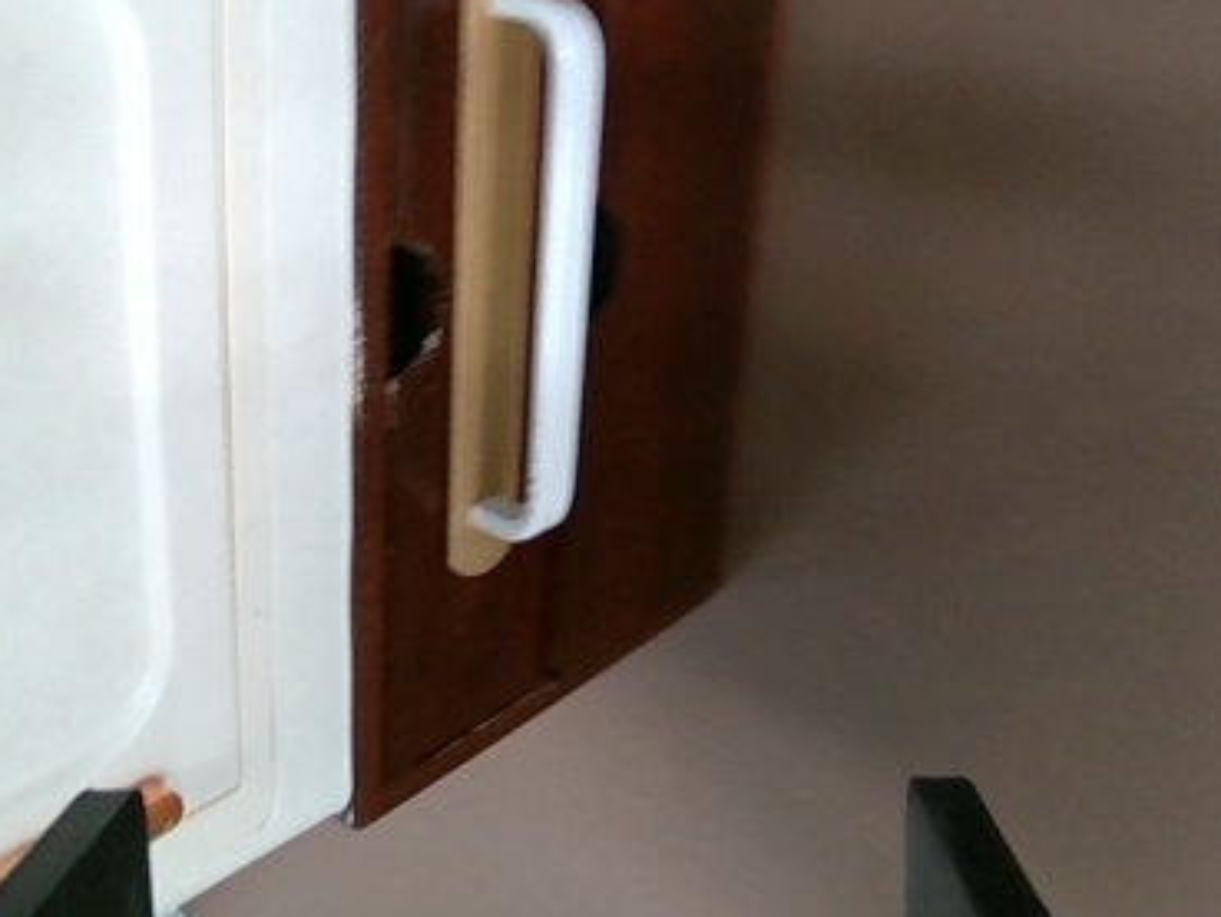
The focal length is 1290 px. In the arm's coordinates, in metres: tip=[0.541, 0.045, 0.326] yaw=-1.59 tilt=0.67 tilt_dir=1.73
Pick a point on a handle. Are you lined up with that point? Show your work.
Handle: at (557, 263)
Going straight down, the gripper lands at: (1192, 269)
Offset right in the image ~ -0.137 m
Offset up in the image ~ 0.012 m
Image right, in the arm's axes = (cos(yaw), sin(yaw)) = (cos(-1.59), sin(-1.59)) = (-0.019, -1.000)
Image up, in the arm's axes = (-sin(yaw), cos(yaw)) = (1.000, -0.019)
Move = offset right * image right + offset up * image up = -0.137 * (-0.019, -1.000) + 0.012 * (1.000, -0.019) = (0.015, 0.137) m
Goal = tip + move = (0.541, 0.045) + (0.015, 0.137) = (0.556, 0.182) m
Distance to move = sqrt(0.015**2 + 0.137**2) = 0.138 m
Lined up (within 0.02 m)? 0.138 >= 0.02, so no
